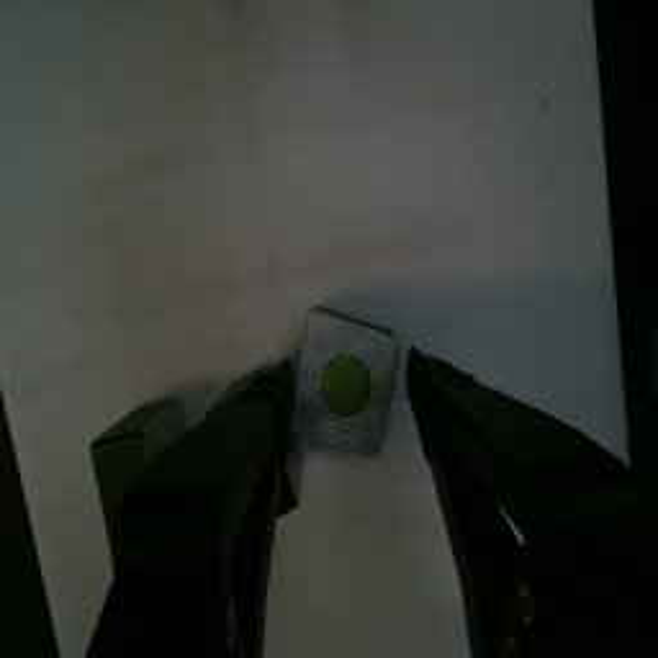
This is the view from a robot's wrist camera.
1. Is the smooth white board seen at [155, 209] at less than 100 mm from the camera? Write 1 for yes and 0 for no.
0
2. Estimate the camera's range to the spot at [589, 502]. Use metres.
0.071 m
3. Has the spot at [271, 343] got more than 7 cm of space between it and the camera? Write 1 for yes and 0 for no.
1
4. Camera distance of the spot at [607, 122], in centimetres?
16.7 cm
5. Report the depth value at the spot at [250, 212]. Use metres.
0.173 m
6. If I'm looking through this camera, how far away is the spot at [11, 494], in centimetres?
18.3 cm
